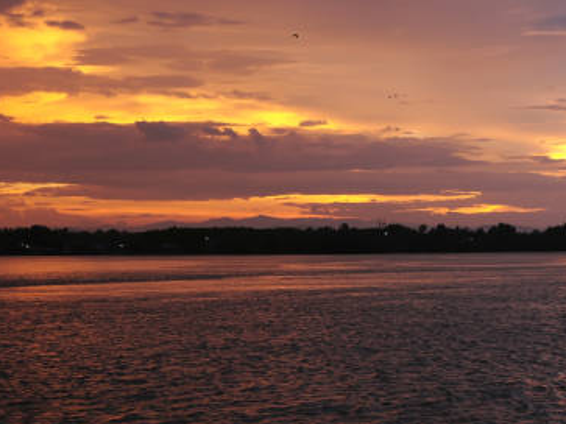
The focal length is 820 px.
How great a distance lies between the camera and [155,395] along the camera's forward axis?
28.2 meters

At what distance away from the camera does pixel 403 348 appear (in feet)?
139

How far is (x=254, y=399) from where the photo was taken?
88.1 ft

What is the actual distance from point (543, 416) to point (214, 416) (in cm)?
957

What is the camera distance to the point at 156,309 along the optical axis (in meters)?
76.6

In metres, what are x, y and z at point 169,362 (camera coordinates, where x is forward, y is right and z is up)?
(37.72, -5.28, -6.99)

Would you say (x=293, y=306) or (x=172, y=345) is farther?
(x=293, y=306)

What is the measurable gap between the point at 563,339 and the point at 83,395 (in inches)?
1129

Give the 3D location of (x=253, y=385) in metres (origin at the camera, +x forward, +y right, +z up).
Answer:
(30.09, -1.10, -6.46)

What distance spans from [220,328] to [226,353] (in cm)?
1498

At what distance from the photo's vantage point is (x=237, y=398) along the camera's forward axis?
27195 mm

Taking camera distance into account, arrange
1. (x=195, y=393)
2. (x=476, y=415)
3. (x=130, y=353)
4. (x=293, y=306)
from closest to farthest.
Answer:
(x=476, y=415), (x=195, y=393), (x=130, y=353), (x=293, y=306)

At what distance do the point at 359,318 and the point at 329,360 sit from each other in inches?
1016

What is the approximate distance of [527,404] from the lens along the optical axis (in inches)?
992

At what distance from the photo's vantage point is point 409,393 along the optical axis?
2781 centimetres

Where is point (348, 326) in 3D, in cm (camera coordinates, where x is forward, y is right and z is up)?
(5644, 455, -798)

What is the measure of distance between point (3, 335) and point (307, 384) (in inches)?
1139

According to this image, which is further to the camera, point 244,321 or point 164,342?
point 244,321

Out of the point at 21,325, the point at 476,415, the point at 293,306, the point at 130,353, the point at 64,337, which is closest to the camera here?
the point at 476,415

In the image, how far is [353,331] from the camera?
52846 millimetres

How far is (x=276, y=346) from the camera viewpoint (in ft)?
144

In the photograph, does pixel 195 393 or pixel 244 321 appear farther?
pixel 244 321

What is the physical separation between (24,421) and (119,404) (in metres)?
3.45
